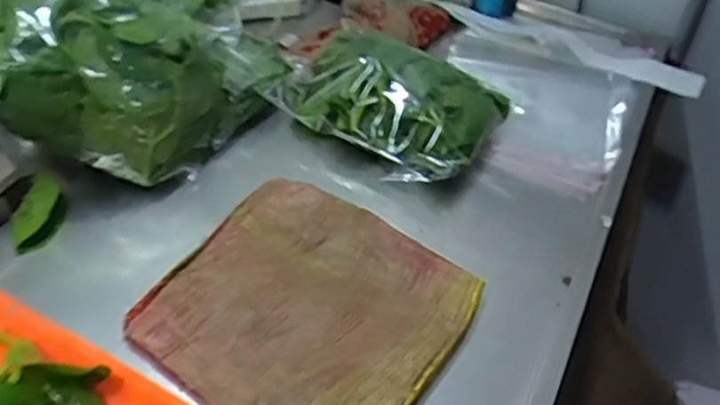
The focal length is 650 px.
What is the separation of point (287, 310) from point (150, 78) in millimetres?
277

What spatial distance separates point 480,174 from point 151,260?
40.9cm

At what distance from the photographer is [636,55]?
0.989 metres

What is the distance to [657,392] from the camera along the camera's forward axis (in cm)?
126.3

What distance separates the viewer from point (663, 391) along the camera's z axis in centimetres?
127.5

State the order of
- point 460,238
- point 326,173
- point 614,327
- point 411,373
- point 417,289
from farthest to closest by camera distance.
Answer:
point 614,327, point 326,173, point 460,238, point 417,289, point 411,373

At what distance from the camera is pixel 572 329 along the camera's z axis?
2.036ft

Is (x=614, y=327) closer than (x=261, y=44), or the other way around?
(x=261, y=44)

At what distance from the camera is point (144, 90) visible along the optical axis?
66.0cm

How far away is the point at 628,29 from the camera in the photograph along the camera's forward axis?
105.1cm

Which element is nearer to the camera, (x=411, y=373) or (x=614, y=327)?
(x=411, y=373)

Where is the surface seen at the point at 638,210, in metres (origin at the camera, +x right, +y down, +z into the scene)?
(0.506, 0.015, 1.184)

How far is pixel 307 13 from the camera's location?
1083 millimetres

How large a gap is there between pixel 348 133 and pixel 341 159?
5.1 centimetres

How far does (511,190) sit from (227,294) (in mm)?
360

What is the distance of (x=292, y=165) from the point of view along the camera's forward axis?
844 millimetres

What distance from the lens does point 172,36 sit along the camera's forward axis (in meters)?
0.681

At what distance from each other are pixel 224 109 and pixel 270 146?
0.265 feet

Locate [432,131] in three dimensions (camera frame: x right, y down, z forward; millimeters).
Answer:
(84, -83, 757)

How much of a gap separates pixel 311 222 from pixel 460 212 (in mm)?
175

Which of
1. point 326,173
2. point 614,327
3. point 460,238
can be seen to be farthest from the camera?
point 614,327

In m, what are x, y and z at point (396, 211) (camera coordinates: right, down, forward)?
(0.044, 0.011, 0.793)

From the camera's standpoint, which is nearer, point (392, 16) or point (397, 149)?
point (397, 149)
